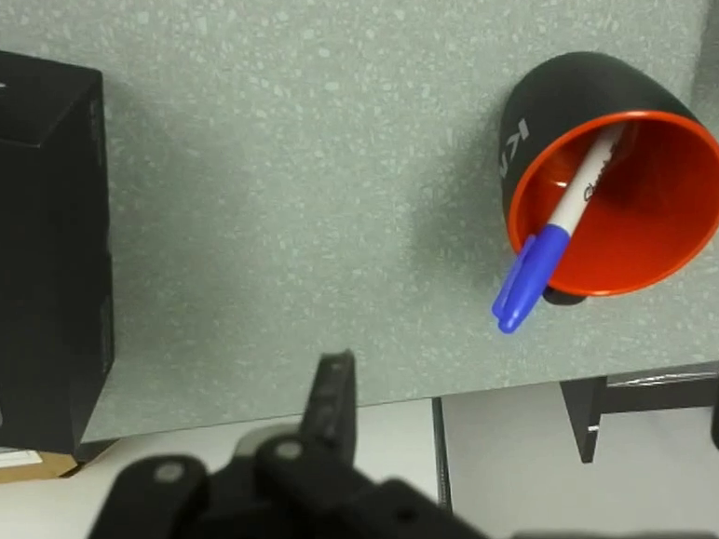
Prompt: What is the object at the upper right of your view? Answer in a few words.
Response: A black mug with a red-orange inside

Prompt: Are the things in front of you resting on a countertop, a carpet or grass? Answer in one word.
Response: Countertop

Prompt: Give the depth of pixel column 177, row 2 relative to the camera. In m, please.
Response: Roughly 0.315 meters

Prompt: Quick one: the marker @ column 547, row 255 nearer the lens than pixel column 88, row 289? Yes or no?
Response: Yes

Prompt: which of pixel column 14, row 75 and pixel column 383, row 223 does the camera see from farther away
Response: Pixel column 383, row 223

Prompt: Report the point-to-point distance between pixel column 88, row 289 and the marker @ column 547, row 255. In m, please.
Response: Roughly 0.240 meters

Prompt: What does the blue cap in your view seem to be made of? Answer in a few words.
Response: Plastic

